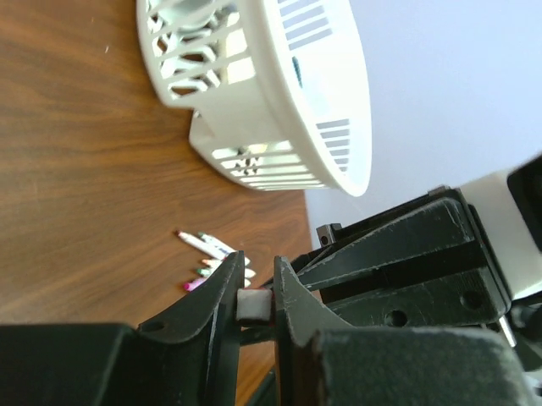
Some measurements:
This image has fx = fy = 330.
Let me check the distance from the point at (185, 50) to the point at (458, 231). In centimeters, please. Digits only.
26.9
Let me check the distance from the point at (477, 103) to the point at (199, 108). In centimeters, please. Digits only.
54.4
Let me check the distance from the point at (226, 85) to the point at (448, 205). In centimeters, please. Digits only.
21.7
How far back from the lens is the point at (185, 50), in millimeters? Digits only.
296
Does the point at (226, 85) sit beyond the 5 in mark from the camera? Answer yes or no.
Yes
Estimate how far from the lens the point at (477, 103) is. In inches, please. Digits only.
24.1
